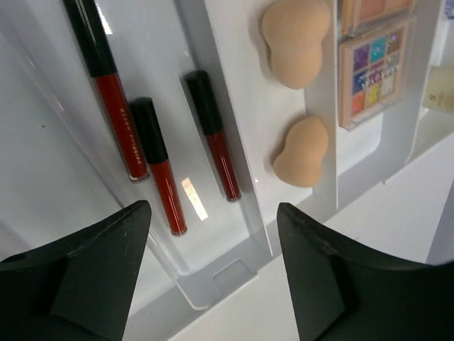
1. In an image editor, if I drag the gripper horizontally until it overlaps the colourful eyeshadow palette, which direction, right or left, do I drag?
right
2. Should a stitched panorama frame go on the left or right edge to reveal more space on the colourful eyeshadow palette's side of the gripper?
right
